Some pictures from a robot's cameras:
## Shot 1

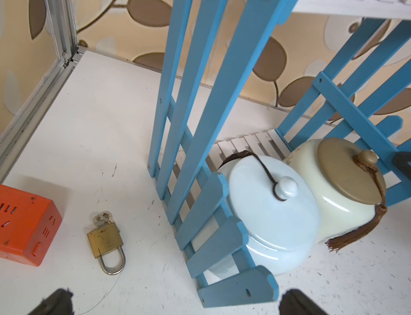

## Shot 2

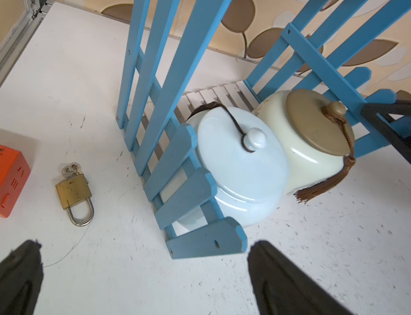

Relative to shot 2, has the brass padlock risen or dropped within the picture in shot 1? Dropped.
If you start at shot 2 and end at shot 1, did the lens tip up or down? Up.
